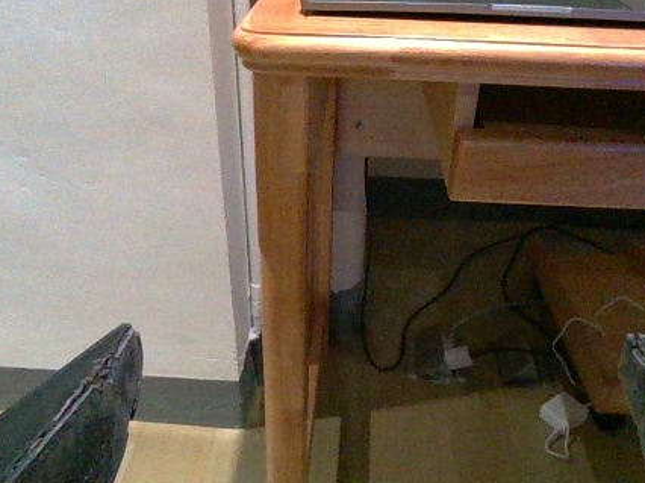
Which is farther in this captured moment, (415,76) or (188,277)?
(188,277)

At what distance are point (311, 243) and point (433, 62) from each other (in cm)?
21.2

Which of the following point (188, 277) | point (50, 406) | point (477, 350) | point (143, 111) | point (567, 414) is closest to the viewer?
point (50, 406)

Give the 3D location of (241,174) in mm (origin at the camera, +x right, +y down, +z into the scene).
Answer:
(-107, -89, 803)

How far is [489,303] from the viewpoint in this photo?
133.5cm

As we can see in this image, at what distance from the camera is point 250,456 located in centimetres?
99.6

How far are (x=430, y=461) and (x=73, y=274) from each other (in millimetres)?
632

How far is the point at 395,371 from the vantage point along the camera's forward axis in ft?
3.82

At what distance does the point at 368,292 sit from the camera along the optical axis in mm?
1357

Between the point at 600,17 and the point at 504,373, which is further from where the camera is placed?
the point at 504,373

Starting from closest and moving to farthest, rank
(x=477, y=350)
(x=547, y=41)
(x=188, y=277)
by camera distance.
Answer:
1. (x=547, y=41)
2. (x=188, y=277)
3. (x=477, y=350)

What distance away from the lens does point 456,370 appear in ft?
3.82

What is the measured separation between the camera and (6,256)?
0.85 metres

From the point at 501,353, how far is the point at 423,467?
1.060 ft

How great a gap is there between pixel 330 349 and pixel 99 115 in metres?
0.68

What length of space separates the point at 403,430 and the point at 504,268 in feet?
1.83

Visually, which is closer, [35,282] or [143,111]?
[143,111]

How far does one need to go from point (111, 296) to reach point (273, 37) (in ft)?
2.05

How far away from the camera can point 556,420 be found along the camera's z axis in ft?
3.39

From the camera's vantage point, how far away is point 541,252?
1.34m

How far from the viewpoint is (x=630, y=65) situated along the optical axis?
1.149ft

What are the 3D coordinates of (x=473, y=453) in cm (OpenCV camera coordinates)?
(25.1, 35.2, 101.0)

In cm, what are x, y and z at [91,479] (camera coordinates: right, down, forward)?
(-3.2, 3.3, 8.5)
